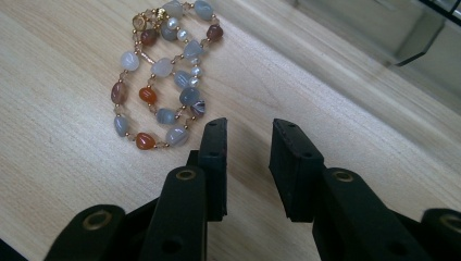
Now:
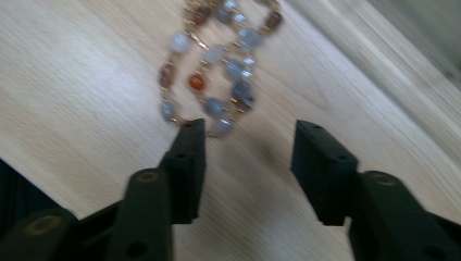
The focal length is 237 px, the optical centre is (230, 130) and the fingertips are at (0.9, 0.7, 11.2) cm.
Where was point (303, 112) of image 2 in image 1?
[256, 113]
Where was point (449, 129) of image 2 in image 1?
[403, 114]
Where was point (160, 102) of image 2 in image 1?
[114, 119]
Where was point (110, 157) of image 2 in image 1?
[65, 182]
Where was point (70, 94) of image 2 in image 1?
[25, 122]
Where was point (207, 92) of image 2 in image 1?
[159, 105]
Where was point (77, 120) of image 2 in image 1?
[32, 147]
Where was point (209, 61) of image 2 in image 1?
[157, 74]
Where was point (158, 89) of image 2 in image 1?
[112, 107]
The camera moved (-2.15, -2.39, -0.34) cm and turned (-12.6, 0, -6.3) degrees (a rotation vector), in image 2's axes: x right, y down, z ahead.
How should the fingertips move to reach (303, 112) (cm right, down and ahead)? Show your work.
Match in image 1: (256, 113)
Lens distortion: small
Corrected for the turn = (256, 113) rotated by (12.6, 0, 6.3) degrees = (262, 62)
Parallax in y = 62 - 112 = -50 px
Pixels from centre = 62 - 130 = -68 px
Depth = (focal length × move down - pixels from centre × move ahead) / parallax = (237 × (-2.39) - (-68) × (-0.34)) / (-50) = (-566.43 - 23.12) / (-50) = -589.55 / (-50) = 11.8 cm
Right of the camera = (x - centre x) × depth / focal length = (303 - 230) × 11.8 / 237 = 3.6 cm
Down from the camera = (y - centre y) × depth / focal length = (112 - 130) × 11.8 / 237 = -0.9 cm
From the fingertips = (right, down, depth) - fingertips = (3.6, -0.9, 11.8) - (0.9, 0.7, 11.2) = (2.7, -1.6, 0.6) cm
Between the fingers? maybe
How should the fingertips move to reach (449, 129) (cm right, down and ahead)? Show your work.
Match in image 1: (403, 114)
Lens distortion: small
Corrected for the turn = (403, 114) rotated by (12.6, 0, 6.3) degrees = (412, 80)
Parallax in y = 80 - 129 = -49 px
Pixels from centre = 80 - 130 = -50 px
Depth = (focal length × move down - pixels from centre × move ahead) / parallax = (237 × (-2.39) - (-50) × (-0.34)) / (-49) = (-566.43 - 17) / (-49) = -583.43 / (-49) = 11.9 cm
Right of the camera = (x - centre x) × depth / focal length = (449 - 230) × 11.9 / 237 = 11.0 cm
Down from the camera = (y - centre y) × depth / focal length = (129 - 130) × 11.9 / 237 = -0.1 cm
From the fingertips = (right, down, depth) - fingertips = (11.0, -0.1, 11.9) - (0.9, 0.7, 11.2) = (10.1, -0.8, 0.7) cm
Between the fingers? no
